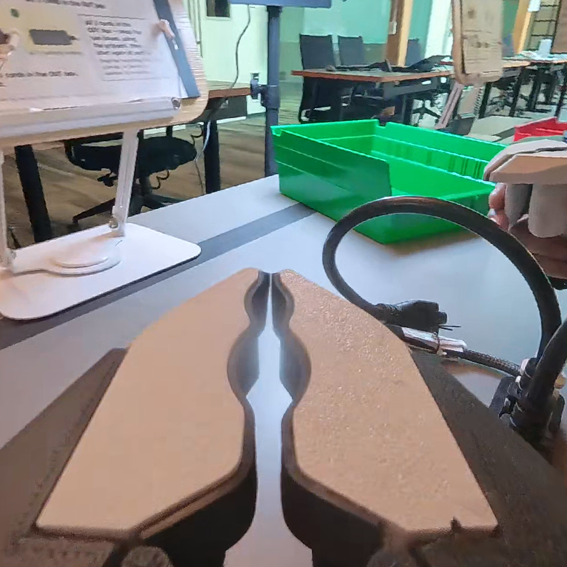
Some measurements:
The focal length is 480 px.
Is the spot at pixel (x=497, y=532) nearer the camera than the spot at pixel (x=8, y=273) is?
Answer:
yes
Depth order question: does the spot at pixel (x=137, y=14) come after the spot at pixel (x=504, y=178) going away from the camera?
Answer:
yes
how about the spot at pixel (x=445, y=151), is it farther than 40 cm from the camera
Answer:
yes
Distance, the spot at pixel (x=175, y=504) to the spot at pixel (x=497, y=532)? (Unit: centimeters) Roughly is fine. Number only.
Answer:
4
